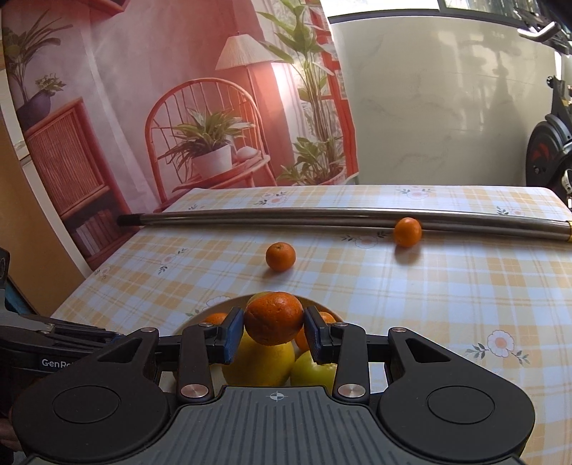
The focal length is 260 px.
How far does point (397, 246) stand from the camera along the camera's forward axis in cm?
31.7

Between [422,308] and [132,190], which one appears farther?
[132,190]

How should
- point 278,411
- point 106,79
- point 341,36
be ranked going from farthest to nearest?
point 341,36
point 106,79
point 278,411

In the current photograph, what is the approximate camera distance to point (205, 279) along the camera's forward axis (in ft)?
1.21

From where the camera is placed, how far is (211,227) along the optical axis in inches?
19.48

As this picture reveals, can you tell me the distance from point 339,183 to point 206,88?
2.374 ft

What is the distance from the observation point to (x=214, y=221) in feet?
1.58

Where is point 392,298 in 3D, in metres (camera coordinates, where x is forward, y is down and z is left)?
(0.256, 0.050, -0.124)

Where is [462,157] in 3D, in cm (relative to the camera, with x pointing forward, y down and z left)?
(107.7, -48.7, -98.6)

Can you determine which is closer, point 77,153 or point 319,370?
point 319,370

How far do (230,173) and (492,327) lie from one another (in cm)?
85.2

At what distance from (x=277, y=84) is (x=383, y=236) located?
792mm

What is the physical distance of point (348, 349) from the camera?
3.07 inches

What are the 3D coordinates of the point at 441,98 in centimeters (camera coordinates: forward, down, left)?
(96.1, -74.5, -82.3)

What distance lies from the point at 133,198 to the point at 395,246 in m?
0.72

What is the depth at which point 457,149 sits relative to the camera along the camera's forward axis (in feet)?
3.52

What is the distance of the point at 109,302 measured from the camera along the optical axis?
37.7 centimetres

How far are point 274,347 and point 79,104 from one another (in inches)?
31.22

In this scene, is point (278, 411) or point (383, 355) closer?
point (278, 411)

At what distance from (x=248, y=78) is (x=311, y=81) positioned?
11.72 inches

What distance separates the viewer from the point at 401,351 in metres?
0.07

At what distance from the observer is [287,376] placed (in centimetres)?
18.5

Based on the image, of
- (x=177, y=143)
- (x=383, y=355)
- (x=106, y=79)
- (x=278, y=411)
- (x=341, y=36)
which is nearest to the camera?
(x=278, y=411)
